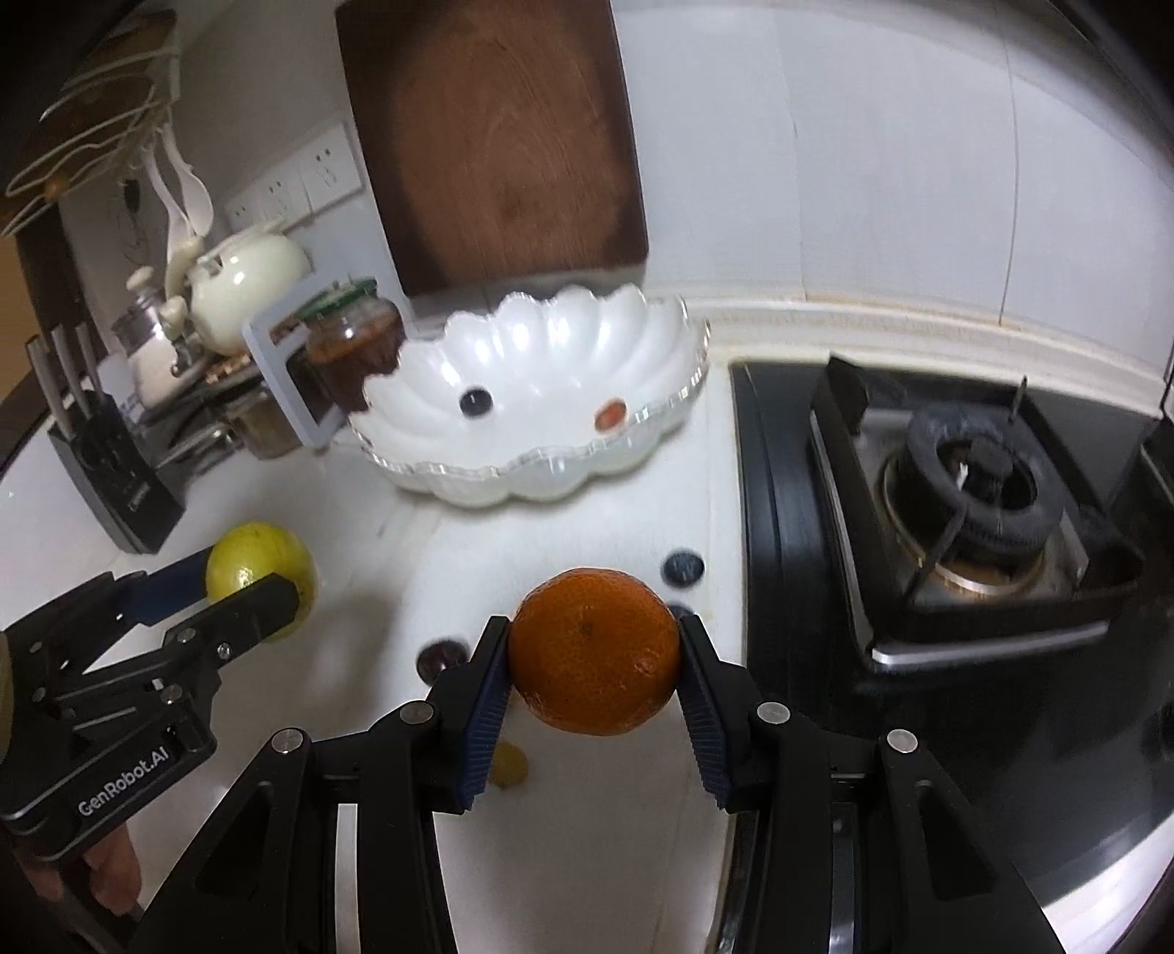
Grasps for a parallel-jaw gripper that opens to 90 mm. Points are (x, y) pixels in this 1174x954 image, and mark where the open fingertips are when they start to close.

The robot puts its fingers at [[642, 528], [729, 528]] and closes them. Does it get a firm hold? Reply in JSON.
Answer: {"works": false, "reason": "misses"}

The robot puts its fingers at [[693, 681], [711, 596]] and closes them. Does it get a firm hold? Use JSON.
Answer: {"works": false, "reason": "misses"}

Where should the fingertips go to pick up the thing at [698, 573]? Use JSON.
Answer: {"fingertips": [[684, 545], [684, 603]]}

